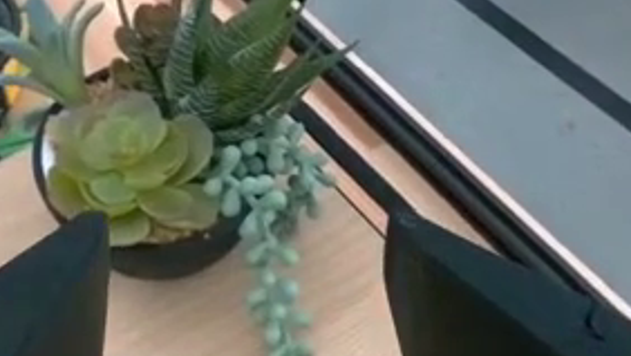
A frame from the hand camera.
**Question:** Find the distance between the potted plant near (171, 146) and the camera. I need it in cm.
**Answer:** 28.4 centimeters.

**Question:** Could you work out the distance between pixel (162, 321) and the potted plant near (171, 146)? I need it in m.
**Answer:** It comes to 0.088 meters.

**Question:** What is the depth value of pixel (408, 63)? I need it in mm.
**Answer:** Maybe 1904 millimeters.

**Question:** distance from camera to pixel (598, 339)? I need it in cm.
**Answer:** Looks like 7.5 centimeters.

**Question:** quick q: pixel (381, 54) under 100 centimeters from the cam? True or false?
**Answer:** False

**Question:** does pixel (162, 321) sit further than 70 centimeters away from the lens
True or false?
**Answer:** False

